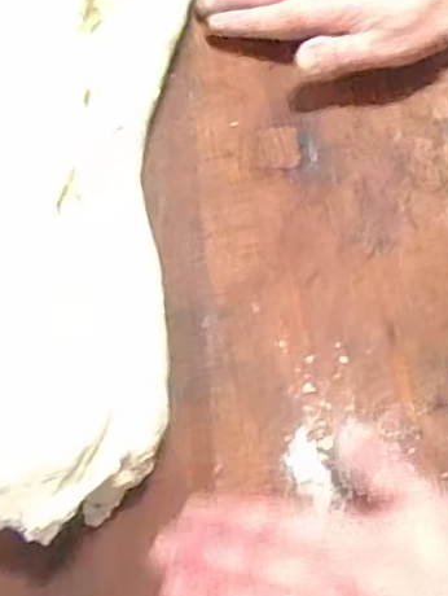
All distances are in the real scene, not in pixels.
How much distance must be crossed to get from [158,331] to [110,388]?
4.2cm

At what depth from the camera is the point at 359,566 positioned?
0.395m

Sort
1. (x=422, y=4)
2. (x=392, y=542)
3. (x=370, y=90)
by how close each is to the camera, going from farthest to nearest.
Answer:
(x=370, y=90) > (x=422, y=4) > (x=392, y=542)

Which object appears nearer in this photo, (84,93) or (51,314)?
(51,314)

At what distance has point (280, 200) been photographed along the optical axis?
0.478 m

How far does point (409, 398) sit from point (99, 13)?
0.309 m

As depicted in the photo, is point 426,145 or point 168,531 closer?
point 168,531

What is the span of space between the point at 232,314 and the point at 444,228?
144 mm

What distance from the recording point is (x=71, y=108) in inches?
17.78

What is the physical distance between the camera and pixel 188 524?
42.1 cm

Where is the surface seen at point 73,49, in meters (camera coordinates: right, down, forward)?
(-0.097, -0.159, 0.462)

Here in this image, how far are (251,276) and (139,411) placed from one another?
11.9cm

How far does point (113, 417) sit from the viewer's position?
387 mm

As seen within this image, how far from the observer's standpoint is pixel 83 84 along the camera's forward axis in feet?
1.488

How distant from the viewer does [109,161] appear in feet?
1.465

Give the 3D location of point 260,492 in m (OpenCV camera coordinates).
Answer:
(0.020, 0.107, 0.426)

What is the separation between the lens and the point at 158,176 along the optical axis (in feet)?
1.589

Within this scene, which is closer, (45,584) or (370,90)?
(45,584)

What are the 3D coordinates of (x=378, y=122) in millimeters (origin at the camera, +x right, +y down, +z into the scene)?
(103, -117, 485)

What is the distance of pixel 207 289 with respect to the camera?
46.2 cm

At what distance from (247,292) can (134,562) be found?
165mm

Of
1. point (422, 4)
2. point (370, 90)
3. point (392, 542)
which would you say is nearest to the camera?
point (392, 542)

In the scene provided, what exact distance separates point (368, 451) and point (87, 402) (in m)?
0.161
